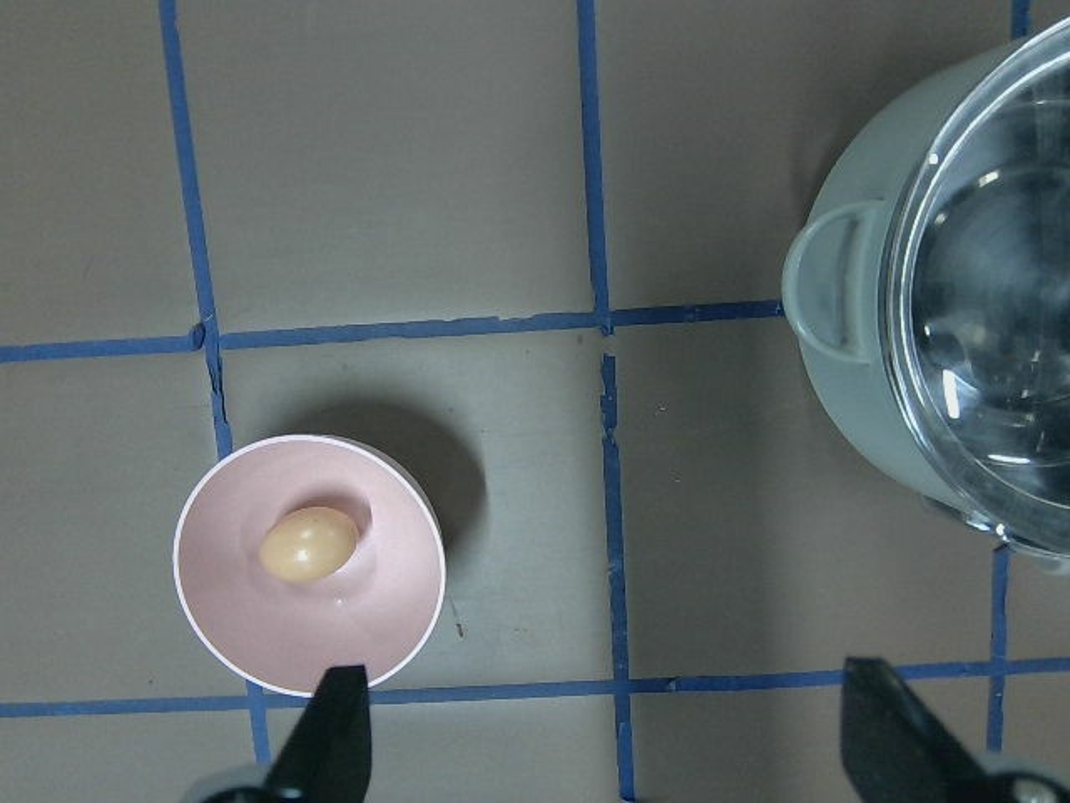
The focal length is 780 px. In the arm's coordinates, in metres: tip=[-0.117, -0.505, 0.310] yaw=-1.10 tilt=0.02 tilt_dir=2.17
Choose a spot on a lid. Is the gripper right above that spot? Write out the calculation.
Lid: pixel (978, 246)
Where the gripper would land: (573, 437)
Offset right in the picture ~ 0.220 m
Offset up in the picture ~ 0.107 m
Picture right, in the arm's axes = (cos(yaw), sin(yaw)) = (cos(-1.10), sin(-1.10)) = (0.454, -0.891)
Picture up, in the arm's axes = (-sin(yaw), cos(yaw)) = (0.891, 0.454)
Move = offset right * picture right + offset up * picture up = 0.220 * (0.454, -0.891) + 0.107 * (0.891, 0.454) = (0.195, -0.147) m
Goal = tip + move = (-0.117, -0.505) + (0.195, -0.147) = (0.078, -0.652) m
Distance to move = sqrt(0.195**2 + (-0.147)**2) = 0.244 m
Lined up (within 0.02 m)? 0.244 >= 0.02, so no
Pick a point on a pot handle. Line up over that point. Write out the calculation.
Pot handle: pixel (815, 293)
Where the gripper would land: (573, 437)
Offset right in the picture ~ 0.116 m
Offset up in the picture ~ 0.082 m
Picture right, in the arm's axes = (cos(yaw), sin(yaw)) = (cos(-1.10), sin(-1.10)) = (0.454, -0.891)
Picture up, in the arm's axes = (-sin(yaw), cos(yaw)) = (0.891, 0.454)
Move = offset right * picture right + offset up * picture up = 0.116 * (0.454, -0.891) + 0.082 * (0.891, 0.454) = (0.126, -0.066) m
Goal = tip + move = (-0.117, -0.505) + (0.126, -0.066) = (0.009, -0.571) m
Distance to move = sqrt(0.126**2 + (-0.066)**2) = 0.142 m
Lined up already (within 0.02 m)? 0.142 >= 0.02, so no
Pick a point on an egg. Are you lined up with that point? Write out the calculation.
Egg: pixel (310, 544)
Where the gripper would land: (573, 437)
Offset right in the picture ~ -0.154 m
Offset up in the picture ~ -0.054 m
Picture right, in the arm's axes = (cos(yaw), sin(yaw)) = (cos(-1.10), sin(-1.10)) = (0.454, -0.891)
Picture up, in the arm's axes = (-sin(yaw), cos(yaw)) = (0.891, 0.454)
Move = offset right * picture right + offset up * picture up = -0.154 * (0.454, -0.891) + (-0.054) * (0.891, 0.454) = (-0.118, 0.113) m
Goal = tip + move = (-0.117, -0.505) + (-0.118, 0.113) = (-0.235, -0.392) m
Distance to move = sqrt((-0.118)**2 + 0.113**2) = 0.163 m
Lined up (within 0.02 m)? 0.163 >= 0.02, so no
